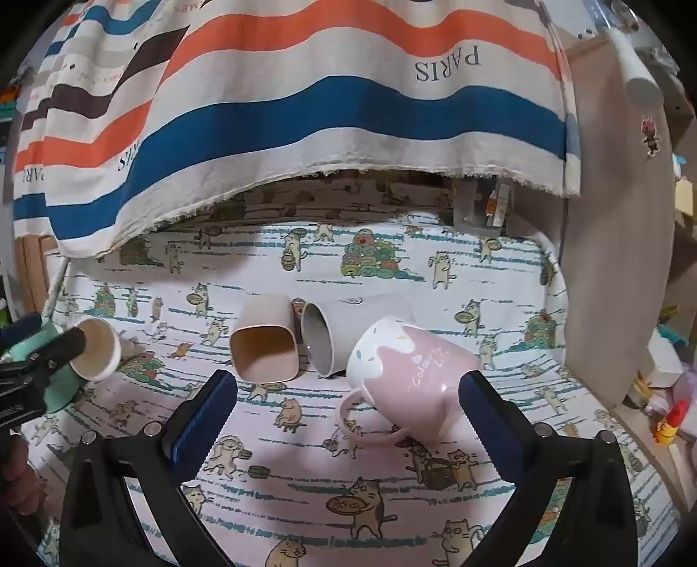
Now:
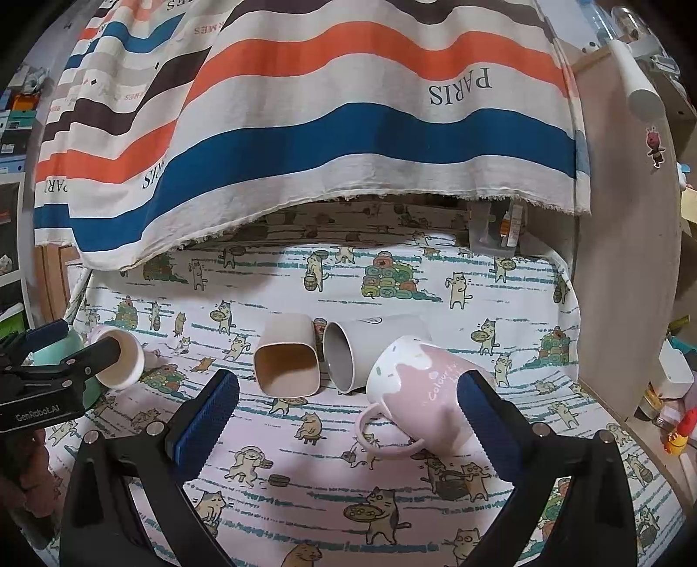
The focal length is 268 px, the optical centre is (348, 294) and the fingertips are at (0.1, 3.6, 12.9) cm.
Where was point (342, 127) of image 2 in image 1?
[323, 100]
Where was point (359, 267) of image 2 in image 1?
[339, 245]
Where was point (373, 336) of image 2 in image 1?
[353, 317]
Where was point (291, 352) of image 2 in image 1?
[269, 335]
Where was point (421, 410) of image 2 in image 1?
[406, 396]
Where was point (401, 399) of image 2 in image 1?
[384, 385]
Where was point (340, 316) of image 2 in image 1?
[319, 296]
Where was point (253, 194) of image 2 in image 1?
[229, 170]
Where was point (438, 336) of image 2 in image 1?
[421, 317]
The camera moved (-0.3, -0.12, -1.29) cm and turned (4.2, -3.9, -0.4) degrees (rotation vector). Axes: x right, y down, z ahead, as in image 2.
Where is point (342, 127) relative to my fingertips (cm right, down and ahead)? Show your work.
Same point in image 1: (323, 100)
Lens distortion: too large to triangulate
Estimated depth ≈ 25.9 cm
Right of the camera ≈ -0.8 cm
Down from the camera ≈ -18.8 cm
From the fingertips = (right, down, depth) - fingertips = (-0.8, -18.8, 25.9) - (0.1, 3.6, 12.9) = (-0.9, -22.4, 13.0) cm
Between the fingers? no
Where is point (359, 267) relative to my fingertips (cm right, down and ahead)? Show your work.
Same point in image 1: (339, 245)
Lens distortion: small
With the camera's turn undone = (339, 245) rotated by (-4.2, 3.9, 0.4) degrees = (358, 265)
Disparity in y = 265 - 267 = -2 px, too small to triangulate
Estimated depth ≈ 35.8 cm
Right of the camera = (x - centre x) × depth / focal length = (359 - 348) × 35.8 / 268 = 1.5 cm
Down from the camera = (y - centre y) × depth / focal length = (267 - 294) × 35.8 / 268 = -3.6 cm
From the fingertips = (right, down, depth) - fingertips = (1.5, -3.6, 35.8) - (0.1, 3.6, 12.9) = (1.4, -7.2, 22.9) cm
Between the fingers? no
